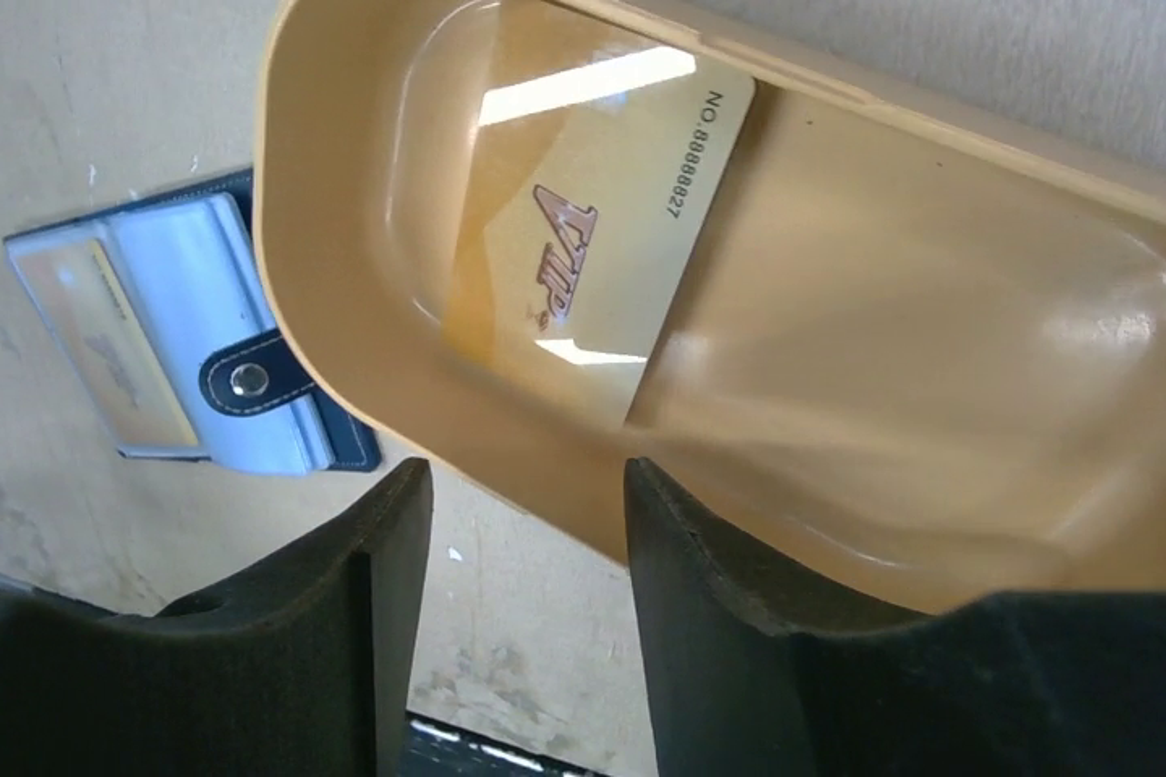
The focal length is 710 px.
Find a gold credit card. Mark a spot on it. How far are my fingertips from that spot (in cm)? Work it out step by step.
Where the fingertips would meet: at (526, 472), depth ≈ 15.0 cm
Gold credit card: at (609, 112), depth ≈ 13.9 cm
Ahead = object depth - fingertip depth = 13.9 - 15.0 = -1.1 cm
Right of the fingertips ≈ 1.6 cm
Down from the fingertips ≈ -7.2 cm
Distance = √(ahead² + right² + down²) = √((-1.1)² + 1.6² + (-7.2)²) = 7.5 cm
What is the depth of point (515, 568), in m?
0.235
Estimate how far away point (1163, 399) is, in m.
0.126
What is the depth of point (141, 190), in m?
0.236
